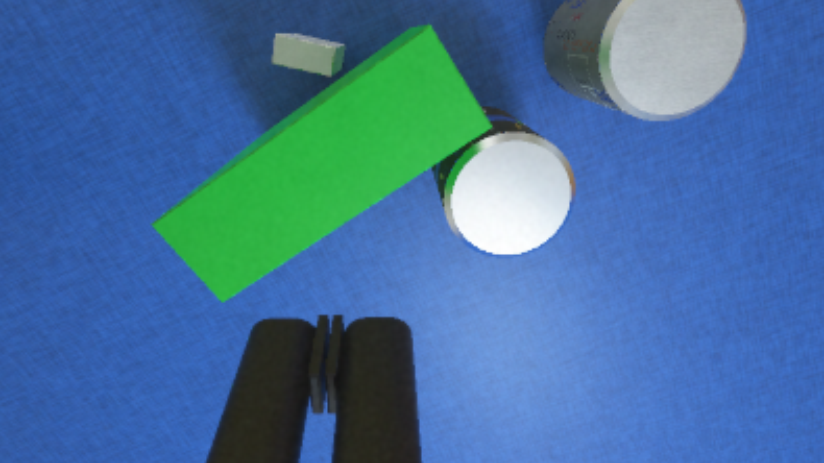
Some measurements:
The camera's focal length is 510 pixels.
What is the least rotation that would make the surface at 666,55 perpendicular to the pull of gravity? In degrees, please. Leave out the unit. 0
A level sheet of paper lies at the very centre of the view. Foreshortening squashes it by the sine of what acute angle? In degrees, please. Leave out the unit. 68
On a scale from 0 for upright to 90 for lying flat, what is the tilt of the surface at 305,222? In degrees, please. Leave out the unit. 90
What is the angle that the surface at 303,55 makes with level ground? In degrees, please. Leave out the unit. 0
